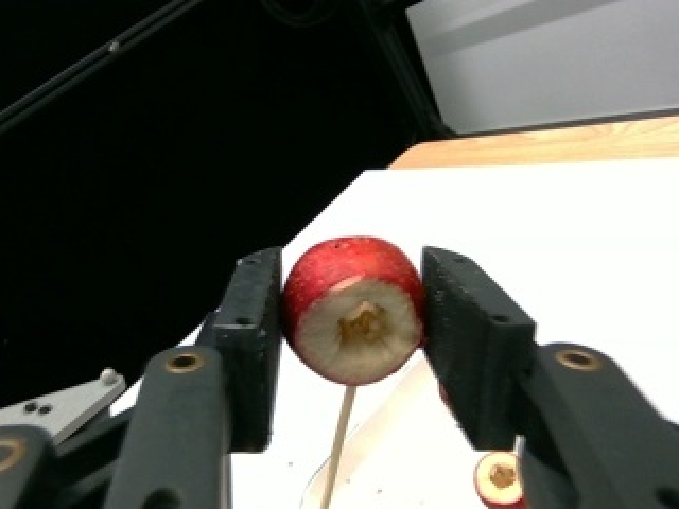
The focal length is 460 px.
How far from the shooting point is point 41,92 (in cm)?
112.9

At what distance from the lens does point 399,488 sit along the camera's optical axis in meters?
0.266

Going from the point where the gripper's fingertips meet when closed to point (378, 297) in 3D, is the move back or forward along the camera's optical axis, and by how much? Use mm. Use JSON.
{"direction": "back", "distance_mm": 21}

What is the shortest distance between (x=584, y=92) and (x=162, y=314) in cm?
153.9

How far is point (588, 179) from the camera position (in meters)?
0.400

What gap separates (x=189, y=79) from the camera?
1.341 m

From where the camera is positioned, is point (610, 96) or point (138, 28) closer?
point (138, 28)

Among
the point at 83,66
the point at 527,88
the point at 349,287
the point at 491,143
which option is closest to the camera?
the point at 349,287

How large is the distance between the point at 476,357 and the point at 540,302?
27.2cm

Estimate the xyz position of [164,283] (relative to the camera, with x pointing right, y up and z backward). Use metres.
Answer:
(-0.544, -0.089, -1.394)

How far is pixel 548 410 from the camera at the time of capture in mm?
65

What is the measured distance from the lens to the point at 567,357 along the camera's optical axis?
0.073 m

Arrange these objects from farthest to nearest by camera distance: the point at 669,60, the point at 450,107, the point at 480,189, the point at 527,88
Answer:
1. the point at 450,107
2. the point at 527,88
3. the point at 669,60
4. the point at 480,189

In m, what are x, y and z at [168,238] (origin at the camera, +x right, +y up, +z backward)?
(-0.525, 0.049, -1.380)

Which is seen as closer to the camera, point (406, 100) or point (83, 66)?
point (83, 66)

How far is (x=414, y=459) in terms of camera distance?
0.276m

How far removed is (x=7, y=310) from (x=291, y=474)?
3.993 feet

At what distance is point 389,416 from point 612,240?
0.651 feet

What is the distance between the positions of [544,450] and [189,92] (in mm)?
1458

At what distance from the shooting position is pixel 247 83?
1441mm

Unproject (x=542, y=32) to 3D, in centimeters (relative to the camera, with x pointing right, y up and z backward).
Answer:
(64.7, 71.2, -151.6)

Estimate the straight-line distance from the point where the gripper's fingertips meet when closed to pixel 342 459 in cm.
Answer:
22.3

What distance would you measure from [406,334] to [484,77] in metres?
1.866

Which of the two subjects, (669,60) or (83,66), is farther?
(669,60)

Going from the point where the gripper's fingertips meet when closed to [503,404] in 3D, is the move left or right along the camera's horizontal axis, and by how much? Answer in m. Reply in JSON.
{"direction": "right", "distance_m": 0.025}

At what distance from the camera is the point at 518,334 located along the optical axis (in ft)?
0.242

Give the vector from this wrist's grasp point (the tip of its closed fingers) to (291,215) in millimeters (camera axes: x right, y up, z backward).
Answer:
(-171, 145, -1489)
